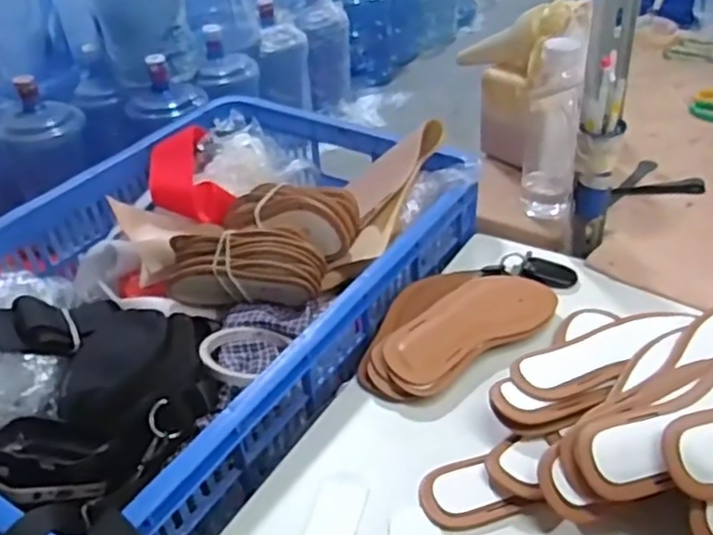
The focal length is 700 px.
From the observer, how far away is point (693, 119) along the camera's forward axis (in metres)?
1.018

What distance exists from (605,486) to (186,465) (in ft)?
0.981

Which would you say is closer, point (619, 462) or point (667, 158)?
point (619, 462)

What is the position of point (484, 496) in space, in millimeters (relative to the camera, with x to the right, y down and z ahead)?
(97, 174, 514)

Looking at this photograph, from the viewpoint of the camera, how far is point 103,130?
6.829 ft

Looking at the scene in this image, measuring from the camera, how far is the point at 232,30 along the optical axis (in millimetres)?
2215

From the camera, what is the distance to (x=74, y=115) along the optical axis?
204.2 centimetres

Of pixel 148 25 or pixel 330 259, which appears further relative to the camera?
pixel 148 25

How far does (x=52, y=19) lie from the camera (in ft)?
6.753

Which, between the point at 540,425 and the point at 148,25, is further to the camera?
the point at 148,25

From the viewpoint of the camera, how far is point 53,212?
818 mm

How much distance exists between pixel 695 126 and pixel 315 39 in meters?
1.684

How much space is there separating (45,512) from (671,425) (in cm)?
43.8

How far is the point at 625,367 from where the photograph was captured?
554mm

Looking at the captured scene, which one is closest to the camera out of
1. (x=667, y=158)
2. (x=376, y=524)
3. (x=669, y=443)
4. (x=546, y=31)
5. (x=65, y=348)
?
(x=669, y=443)

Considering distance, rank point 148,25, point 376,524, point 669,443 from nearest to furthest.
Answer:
point 669,443, point 376,524, point 148,25

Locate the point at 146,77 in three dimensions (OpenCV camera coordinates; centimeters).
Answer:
(-60.3, -53.9, 209.5)

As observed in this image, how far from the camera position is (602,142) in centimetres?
67.7

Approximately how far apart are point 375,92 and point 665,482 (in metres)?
2.456

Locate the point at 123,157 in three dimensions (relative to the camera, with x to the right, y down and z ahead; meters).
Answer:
(-0.279, -0.129, 0.866)

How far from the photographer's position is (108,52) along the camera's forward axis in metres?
2.132

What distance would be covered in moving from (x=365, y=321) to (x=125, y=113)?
1641mm

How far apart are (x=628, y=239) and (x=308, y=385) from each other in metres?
0.397
